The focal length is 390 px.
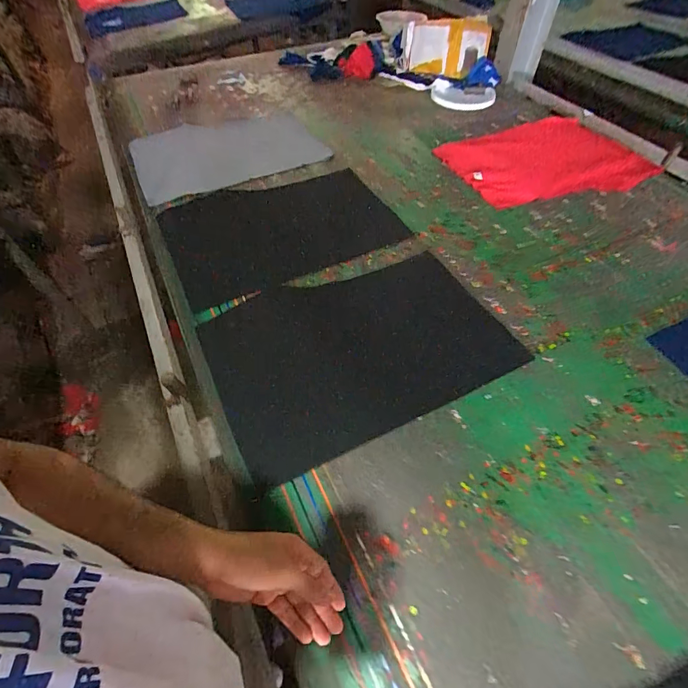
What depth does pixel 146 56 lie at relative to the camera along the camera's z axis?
1814 mm

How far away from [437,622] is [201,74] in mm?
1502

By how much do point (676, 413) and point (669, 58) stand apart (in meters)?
1.629

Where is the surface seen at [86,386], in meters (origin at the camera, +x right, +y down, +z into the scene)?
(-1.124, 0.186, 1.717)

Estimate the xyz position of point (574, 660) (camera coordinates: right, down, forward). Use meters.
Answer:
(0.246, 0.337, 0.418)

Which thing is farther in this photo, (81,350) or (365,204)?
(81,350)

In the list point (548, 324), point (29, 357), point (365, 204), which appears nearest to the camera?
point (548, 324)

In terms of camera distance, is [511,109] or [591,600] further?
[511,109]

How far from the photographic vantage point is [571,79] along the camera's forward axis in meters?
1.483

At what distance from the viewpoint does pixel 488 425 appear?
22.98 inches

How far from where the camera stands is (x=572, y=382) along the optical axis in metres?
0.623

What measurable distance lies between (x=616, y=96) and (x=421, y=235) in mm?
1229

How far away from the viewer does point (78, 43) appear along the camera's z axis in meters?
1.717

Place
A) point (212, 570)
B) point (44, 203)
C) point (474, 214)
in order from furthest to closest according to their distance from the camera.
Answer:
point (44, 203), point (474, 214), point (212, 570)

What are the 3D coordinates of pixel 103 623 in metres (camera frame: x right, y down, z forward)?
(-0.153, 0.178, 0.250)

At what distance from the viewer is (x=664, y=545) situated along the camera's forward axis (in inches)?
19.02

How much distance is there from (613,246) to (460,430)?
0.550 m

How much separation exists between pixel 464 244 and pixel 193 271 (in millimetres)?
740

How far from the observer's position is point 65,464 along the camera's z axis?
40.4 centimetres

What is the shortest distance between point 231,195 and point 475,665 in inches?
38.73

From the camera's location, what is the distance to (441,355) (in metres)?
0.747

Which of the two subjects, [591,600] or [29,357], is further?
[29,357]

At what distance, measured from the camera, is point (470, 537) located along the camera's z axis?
49.6 centimetres
